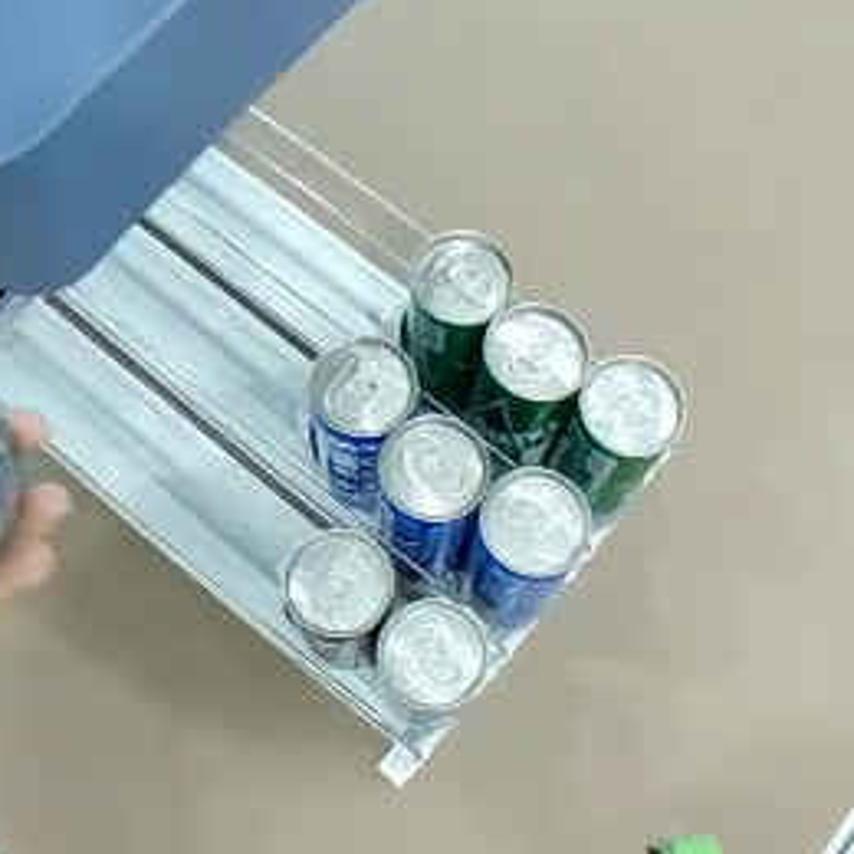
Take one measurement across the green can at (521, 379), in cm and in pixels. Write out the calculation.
Real size ~ 4.4 cm
Endpoints: (484, 364), (569, 399)
Size in pixels = sqrt((569 - 484)**2 + (399 - 364)**2) = 92 px
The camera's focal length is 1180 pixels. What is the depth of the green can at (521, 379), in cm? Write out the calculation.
Distance = focal length * real size / size in pixels = 1180 * 4.4 / 92 = 56.4 cm
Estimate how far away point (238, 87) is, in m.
0.44
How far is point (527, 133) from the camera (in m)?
0.75
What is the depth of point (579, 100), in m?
0.76
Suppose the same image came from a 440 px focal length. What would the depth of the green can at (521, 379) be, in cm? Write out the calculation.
Distance = focal length * real size / size in pixels = 440 * 4.4 / 92 = 21.0 cm
